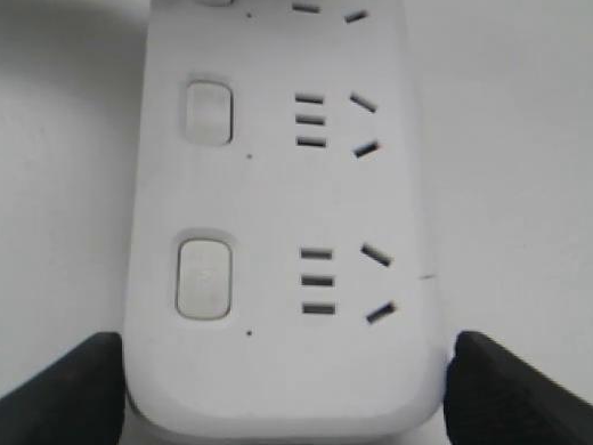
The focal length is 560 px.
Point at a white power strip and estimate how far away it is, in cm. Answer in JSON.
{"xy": [286, 226], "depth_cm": 11.4}
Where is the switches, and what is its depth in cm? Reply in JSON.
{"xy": [204, 277], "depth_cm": 10.8}
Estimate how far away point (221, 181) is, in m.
0.115
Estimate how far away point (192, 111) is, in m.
0.121
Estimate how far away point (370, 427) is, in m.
0.105
